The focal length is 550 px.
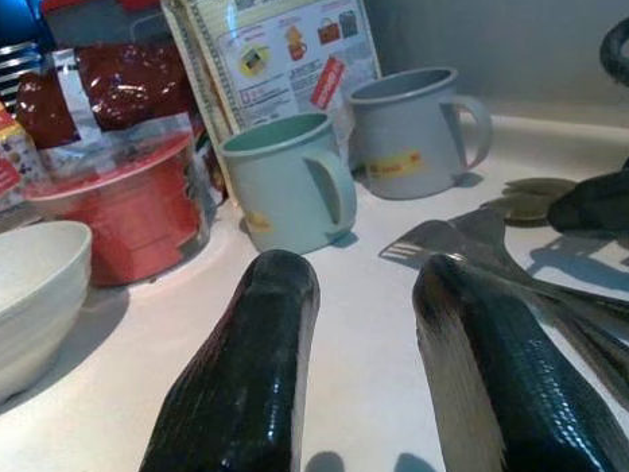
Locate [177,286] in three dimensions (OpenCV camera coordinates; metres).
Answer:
(-0.097, 0.036, 0.385)

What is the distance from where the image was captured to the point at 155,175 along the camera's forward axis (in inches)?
15.16

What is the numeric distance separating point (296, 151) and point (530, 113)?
17.6cm

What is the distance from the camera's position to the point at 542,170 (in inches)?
15.07

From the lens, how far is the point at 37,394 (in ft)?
1.01

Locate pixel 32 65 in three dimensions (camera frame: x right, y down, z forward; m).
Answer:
(-0.283, -0.172, 0.548)

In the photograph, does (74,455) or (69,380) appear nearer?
(74,455)

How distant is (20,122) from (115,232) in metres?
0.17

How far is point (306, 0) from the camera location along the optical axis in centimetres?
42.5

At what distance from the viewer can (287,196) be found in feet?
1.18

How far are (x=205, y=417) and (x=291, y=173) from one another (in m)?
0.30

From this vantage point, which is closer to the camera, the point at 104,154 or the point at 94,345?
the point at 94,345

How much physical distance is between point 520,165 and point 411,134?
8.7 centimetres

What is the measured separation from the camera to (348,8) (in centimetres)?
44.2

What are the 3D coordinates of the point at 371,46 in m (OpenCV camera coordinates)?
(0.048, -0.161, 0.463)

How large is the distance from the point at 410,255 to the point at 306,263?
24.0 cm

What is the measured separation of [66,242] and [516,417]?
1.151 feet

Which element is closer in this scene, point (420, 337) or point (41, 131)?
point (420, 337)

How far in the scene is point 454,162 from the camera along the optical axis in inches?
15.63

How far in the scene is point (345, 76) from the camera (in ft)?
1.50

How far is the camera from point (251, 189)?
0.36 meters

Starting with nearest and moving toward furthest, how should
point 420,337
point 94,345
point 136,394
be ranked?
point 420,337, point 136,394, point 94,345

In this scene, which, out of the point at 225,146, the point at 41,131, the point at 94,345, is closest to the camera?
the point at 94,345
